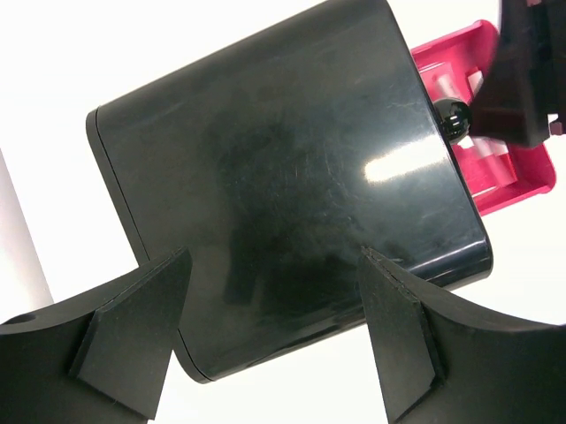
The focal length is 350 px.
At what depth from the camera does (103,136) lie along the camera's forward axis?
20.4 centimetres

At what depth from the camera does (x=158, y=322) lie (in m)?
0.115

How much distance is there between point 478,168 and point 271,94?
10.30 inches

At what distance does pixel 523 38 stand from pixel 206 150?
0.650 feet

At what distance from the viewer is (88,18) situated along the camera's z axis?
1.318 ft

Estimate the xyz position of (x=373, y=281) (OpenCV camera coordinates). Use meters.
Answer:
(0.032, 0.025, 0.126)

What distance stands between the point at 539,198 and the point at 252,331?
1.087 feet

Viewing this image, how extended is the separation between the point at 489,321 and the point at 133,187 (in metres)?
0.189

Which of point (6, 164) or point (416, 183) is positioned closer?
point (416, 183)

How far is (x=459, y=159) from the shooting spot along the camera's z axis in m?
0.356

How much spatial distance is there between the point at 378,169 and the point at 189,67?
12.7 cm

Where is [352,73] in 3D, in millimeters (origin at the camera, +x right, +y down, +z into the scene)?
(37, -77, 191)

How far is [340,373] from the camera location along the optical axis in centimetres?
37.6

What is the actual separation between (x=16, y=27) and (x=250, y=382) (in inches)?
19.60

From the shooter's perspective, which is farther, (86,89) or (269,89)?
(86,89)

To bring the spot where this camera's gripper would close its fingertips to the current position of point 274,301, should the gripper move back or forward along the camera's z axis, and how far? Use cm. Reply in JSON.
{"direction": "forward", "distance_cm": 4.9}

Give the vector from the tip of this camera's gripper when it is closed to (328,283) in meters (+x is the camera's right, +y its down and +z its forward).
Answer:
(0.030, 0.022, 0.046)

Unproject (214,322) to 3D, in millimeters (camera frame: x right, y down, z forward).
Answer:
(-42, 65, 202)

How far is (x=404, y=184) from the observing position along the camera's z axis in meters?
0.190

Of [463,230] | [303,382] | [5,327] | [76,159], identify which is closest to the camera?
[5,327]

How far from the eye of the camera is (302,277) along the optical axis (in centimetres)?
19.6

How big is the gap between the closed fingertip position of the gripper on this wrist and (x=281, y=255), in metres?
0.048

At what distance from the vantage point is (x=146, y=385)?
10.5 centimetres

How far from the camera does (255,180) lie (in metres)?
0.196

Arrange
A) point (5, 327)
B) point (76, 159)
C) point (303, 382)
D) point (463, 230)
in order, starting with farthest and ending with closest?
1. point (76, 159)
2. point (303, 382)
3. point (463, 230)
4. point (5, 327)

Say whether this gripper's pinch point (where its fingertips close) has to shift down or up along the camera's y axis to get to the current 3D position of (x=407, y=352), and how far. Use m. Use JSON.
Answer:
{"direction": "down", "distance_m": 0.020}

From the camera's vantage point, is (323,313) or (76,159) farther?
(76,159)
